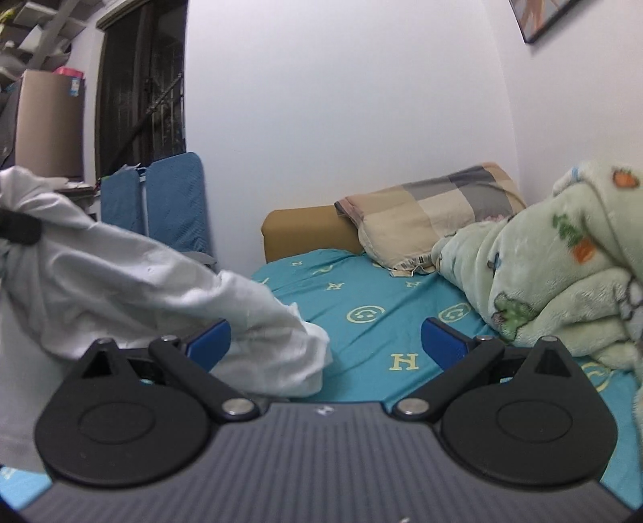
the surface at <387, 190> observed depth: 42 inches
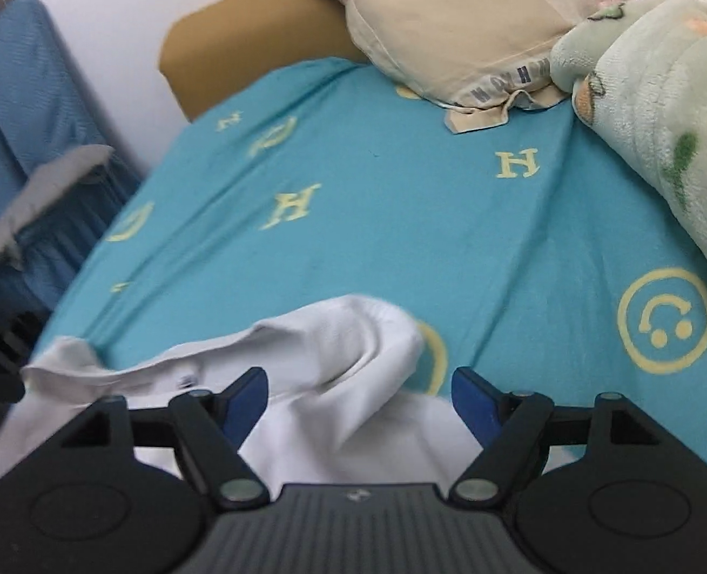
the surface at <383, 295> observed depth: 10 inches
